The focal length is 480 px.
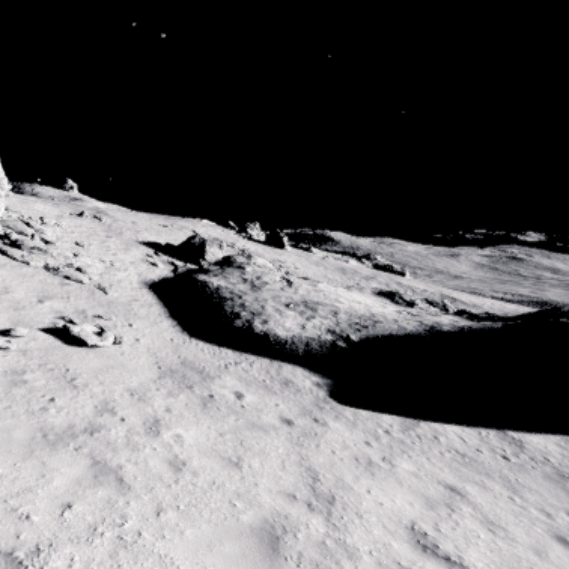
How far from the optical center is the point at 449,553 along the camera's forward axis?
8.01 m

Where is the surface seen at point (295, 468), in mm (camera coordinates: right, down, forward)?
(304, 3514, 9963)

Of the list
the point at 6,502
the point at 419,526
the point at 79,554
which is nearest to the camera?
the point at 79,554

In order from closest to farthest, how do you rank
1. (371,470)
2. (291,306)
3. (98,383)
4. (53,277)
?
(371,470) < (98,383) < (53,277) < (291,306)

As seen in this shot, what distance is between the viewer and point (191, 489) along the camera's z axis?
8292 millimetres

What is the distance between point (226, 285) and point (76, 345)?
10429mm

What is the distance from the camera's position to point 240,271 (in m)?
27.7

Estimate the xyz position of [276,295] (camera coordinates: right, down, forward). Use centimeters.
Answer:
(-26, 44, 2386)

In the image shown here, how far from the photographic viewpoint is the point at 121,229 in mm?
35144

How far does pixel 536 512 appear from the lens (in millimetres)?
10384

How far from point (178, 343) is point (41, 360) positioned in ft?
18.0

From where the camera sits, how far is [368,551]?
24.9 feet

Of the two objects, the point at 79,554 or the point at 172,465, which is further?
the point at 172,465

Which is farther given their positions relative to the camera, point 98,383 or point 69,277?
point 69,277

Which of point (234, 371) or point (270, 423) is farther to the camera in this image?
point (234, 371)

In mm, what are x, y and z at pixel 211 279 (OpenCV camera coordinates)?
(-3503, -397, 25103)

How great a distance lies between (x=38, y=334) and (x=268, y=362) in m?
7.64

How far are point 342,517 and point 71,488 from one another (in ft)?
13.6

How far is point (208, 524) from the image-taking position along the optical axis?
7.43 metres

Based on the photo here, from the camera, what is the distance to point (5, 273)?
18.4 metres

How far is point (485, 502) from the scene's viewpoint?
1041cm

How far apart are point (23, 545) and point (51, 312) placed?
36.4 ft

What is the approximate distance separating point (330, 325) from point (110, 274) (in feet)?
34.7
